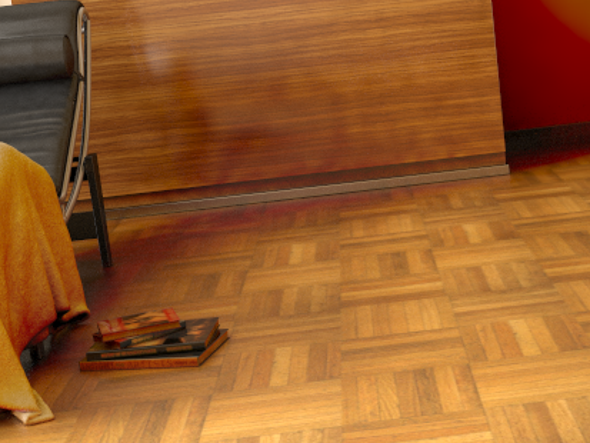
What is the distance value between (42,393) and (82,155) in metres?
1.22

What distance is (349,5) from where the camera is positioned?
175 inches

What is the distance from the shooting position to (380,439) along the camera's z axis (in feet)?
7.27

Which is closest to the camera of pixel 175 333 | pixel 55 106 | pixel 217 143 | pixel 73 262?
pixel 175 333

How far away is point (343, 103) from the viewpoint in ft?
14.8

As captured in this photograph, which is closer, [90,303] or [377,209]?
[90,303]

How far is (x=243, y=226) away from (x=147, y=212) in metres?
0.55

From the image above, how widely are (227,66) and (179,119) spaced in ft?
0.84

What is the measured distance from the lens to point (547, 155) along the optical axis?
4847 millimetres

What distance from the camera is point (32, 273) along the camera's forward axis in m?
2.91

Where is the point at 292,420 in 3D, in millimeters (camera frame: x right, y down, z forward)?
(-4, 369, 2366)

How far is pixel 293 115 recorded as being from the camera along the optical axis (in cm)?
452

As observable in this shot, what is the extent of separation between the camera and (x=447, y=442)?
2161 mm

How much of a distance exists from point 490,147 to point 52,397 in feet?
7.47

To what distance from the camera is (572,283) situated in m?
3.02

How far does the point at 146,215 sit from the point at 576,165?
1.58m

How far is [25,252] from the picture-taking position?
2887 millimetres

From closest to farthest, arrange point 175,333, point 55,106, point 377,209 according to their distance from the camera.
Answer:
point 175,333
point 55,106
point 377,209

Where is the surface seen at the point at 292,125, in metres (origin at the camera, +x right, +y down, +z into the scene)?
(-0.01, -0.35, 4.53)

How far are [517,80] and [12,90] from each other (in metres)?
2.03

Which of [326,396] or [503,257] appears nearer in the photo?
[326,396]

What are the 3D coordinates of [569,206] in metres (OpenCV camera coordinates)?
(0.86, -0.05, 3.88)
